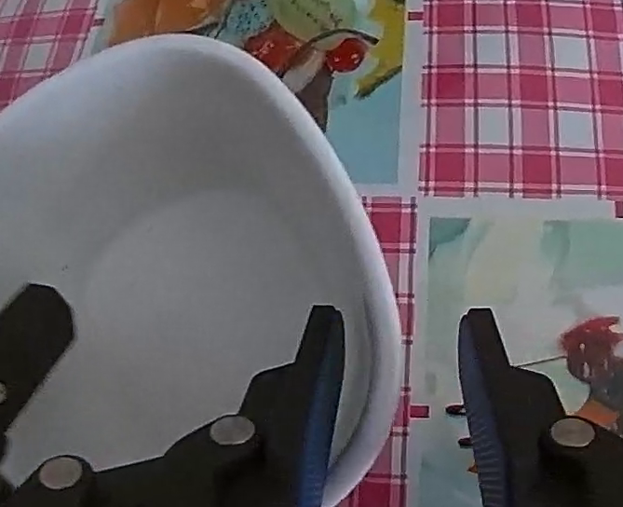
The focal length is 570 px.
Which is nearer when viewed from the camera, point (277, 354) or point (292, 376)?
point (292, 376)

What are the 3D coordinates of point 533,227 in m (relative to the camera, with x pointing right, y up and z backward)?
(0.064, 0.006, -0.157)

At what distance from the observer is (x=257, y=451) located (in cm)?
7.7

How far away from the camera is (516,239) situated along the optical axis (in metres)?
0.16

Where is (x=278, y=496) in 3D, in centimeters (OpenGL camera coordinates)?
(-0.5, -3.2, -7.0)

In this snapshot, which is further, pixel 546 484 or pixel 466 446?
pixel 466 446

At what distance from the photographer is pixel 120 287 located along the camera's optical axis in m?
0.17

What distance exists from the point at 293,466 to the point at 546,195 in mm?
118

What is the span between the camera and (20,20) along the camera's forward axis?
0.20 m

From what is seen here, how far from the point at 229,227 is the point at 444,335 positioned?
0.224 ft

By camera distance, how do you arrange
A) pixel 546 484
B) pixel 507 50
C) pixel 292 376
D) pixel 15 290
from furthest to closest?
1. pixel 507 50
2. pixel 15 290
3. pixel 292 376
4. pixel 546 484

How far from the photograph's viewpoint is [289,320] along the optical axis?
158 mm

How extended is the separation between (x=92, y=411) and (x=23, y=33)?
0.496 feet

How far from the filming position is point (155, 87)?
125mm

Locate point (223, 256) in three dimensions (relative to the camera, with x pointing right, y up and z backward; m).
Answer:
(-0.025, -0.001, -0.164)

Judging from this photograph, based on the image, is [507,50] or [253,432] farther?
[507,50]

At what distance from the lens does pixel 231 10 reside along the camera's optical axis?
0.19m

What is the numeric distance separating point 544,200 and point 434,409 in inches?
2.69

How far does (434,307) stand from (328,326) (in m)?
0.06

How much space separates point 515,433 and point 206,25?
0.542 feet

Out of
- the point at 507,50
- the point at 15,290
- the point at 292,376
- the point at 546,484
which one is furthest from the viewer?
the point at 507,50

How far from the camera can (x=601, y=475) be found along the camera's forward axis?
0.07 m

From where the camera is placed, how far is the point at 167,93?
126 mm
